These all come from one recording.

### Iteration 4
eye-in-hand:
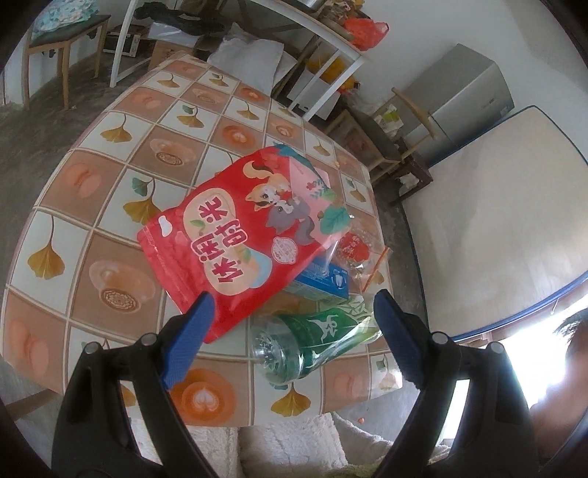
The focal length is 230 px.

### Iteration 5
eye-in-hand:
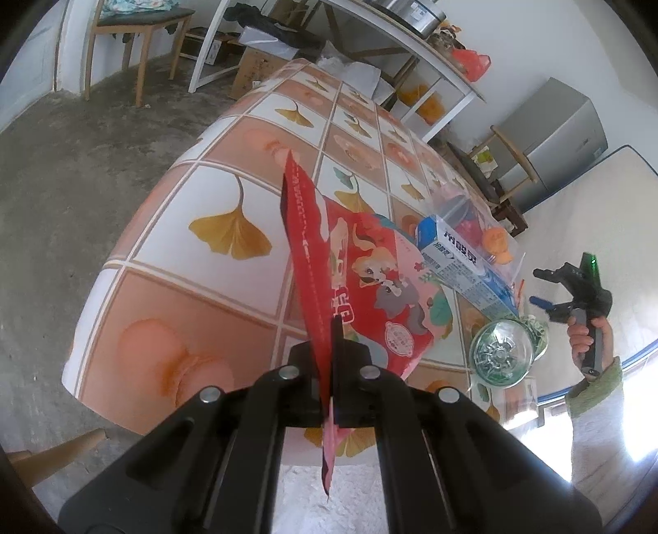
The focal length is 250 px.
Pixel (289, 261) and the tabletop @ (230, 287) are 46 mm apart.
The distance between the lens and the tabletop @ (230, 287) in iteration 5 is 133 mm.
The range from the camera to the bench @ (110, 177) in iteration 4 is 202 mm.
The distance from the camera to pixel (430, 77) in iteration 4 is 1514 mm.
